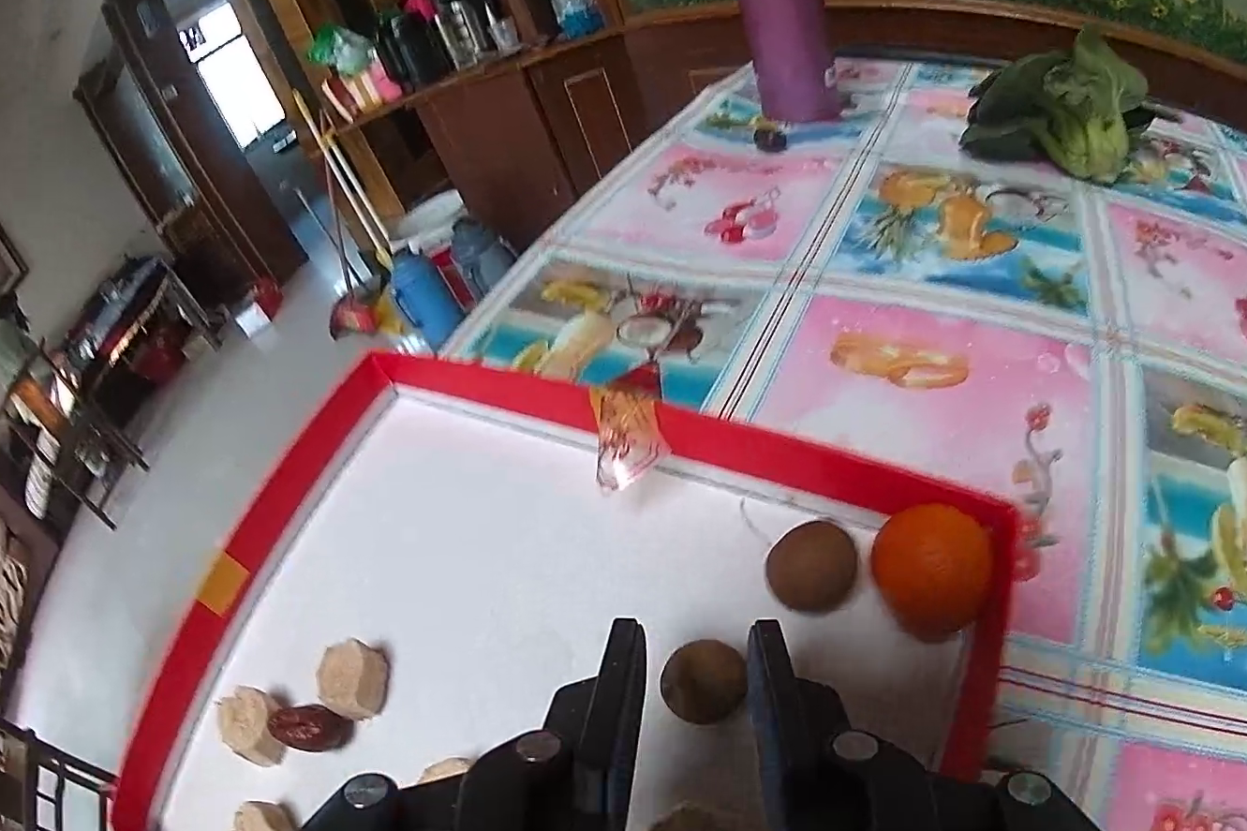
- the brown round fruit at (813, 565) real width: 24 mm
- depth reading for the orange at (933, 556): 129 mm
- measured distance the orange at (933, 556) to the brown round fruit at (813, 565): 31 mm
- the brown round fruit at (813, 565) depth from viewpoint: 145 mm
